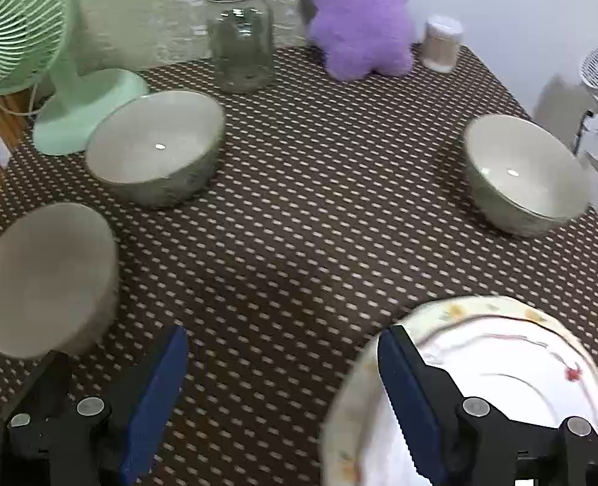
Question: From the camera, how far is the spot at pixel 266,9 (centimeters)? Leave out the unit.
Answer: 35.3

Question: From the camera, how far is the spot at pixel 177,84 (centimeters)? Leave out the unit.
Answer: 45.4

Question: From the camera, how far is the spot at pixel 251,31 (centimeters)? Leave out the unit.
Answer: 35.1

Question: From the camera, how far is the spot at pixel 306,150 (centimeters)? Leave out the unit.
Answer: 37.3

